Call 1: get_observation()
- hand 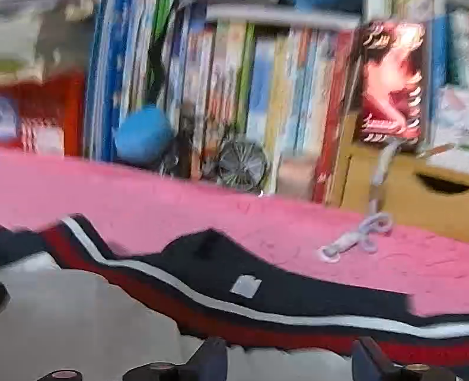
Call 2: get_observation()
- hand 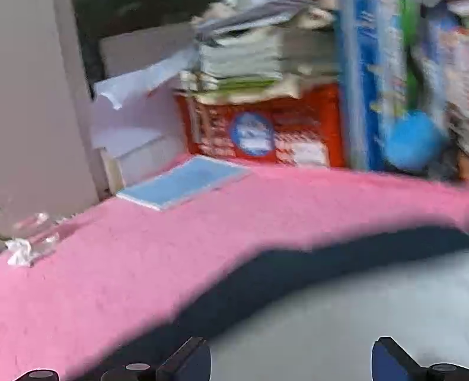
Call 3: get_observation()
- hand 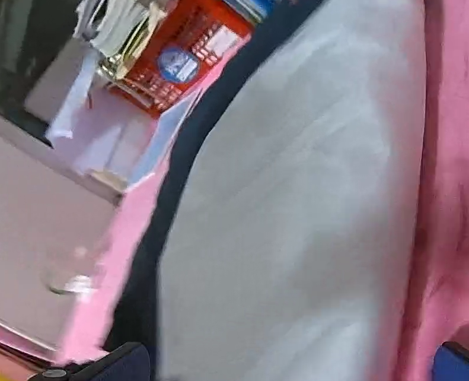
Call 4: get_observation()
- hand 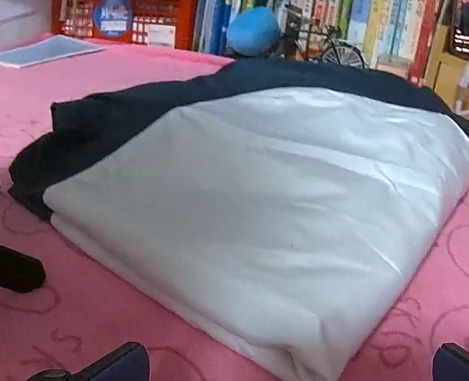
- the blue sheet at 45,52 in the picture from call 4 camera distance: 27.9 inches
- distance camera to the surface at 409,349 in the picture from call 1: 9.2 inches
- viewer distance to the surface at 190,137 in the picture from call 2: 34.1 inches
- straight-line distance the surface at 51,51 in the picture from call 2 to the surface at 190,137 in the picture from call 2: 12.5 inches
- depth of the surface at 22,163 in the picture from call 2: 26.5 inches
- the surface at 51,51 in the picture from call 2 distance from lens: 26.7 inches
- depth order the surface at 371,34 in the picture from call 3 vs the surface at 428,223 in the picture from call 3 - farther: the surface at 371,34 in the picture from call 3
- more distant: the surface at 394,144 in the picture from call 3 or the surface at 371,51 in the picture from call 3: the surface at 371,51 in the picture from call 3
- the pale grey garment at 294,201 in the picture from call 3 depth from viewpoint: 8.1 inches
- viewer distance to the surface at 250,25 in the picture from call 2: 25.0 inches
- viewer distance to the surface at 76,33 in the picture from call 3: 29.0 inches
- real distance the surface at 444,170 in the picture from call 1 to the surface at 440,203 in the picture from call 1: 1.5 inches
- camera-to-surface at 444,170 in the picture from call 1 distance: 18.4 inches
